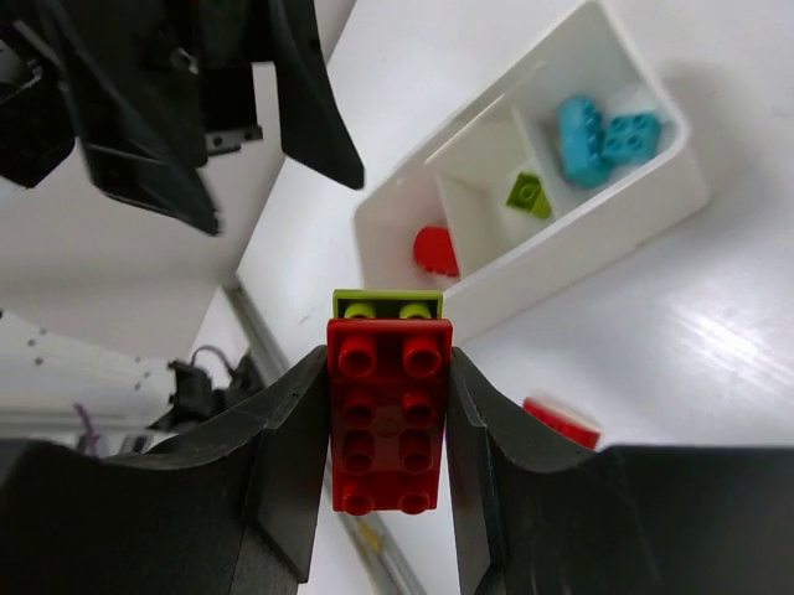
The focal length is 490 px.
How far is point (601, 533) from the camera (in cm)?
3.5
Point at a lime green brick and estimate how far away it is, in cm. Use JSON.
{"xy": [426, 303], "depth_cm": 14.2}
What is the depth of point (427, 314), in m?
0.138
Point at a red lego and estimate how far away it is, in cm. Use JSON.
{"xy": [387, 362], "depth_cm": 12.6}
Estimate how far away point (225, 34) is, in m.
0.248
